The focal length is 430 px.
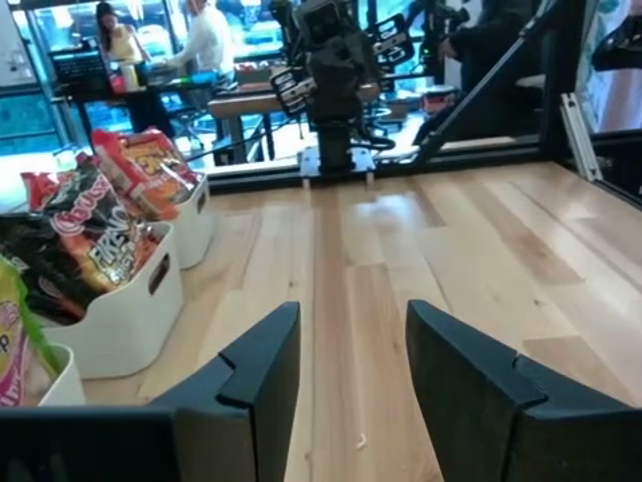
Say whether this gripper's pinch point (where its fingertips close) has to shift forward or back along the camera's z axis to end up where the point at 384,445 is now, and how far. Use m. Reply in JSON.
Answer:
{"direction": "forward", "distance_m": 0.158}

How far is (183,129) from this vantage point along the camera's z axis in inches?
137.40

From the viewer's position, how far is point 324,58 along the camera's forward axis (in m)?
0.535

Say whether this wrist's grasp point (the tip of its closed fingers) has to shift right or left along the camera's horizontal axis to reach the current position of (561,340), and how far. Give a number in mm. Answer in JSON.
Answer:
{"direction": "right", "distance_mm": 178}

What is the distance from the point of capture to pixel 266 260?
516 mm

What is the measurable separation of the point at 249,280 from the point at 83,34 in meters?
3.556

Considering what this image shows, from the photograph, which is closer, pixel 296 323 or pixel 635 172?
pixel 296 323

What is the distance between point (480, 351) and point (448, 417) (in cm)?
1.4

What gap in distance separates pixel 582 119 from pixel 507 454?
2.485 feet

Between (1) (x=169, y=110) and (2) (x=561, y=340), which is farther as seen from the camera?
(1) (x=169, y=110)

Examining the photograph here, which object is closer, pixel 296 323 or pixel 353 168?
pixel 296 323

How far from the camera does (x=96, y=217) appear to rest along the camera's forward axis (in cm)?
34.0

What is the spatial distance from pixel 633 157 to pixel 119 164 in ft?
2.569

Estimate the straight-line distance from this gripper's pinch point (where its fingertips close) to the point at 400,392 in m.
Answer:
0.220

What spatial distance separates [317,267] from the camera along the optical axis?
1.595ft

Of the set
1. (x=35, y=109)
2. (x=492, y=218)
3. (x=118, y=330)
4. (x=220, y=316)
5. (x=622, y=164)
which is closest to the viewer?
(x=118, y=330)

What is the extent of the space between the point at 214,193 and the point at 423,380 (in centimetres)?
71.1

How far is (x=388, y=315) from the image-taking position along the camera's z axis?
0.391m

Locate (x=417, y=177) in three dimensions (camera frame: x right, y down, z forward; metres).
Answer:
(0.162, -0.107, 0.734)

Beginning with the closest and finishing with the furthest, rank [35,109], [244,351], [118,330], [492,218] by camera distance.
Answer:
[244,351], [118,330], [492,218], [35,109]

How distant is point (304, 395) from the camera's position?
31.2 centimetres

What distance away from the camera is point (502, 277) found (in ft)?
1.402

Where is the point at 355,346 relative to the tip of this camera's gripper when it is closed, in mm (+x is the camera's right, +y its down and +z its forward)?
(20, 66, 247)

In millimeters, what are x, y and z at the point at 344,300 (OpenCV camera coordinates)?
(22, 58, 421)

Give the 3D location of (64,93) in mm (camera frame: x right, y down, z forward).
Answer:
(-1935, -1115, 3205)

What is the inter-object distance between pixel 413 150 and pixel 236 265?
41.6 centimetres

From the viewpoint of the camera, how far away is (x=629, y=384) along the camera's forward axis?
0.955 ft
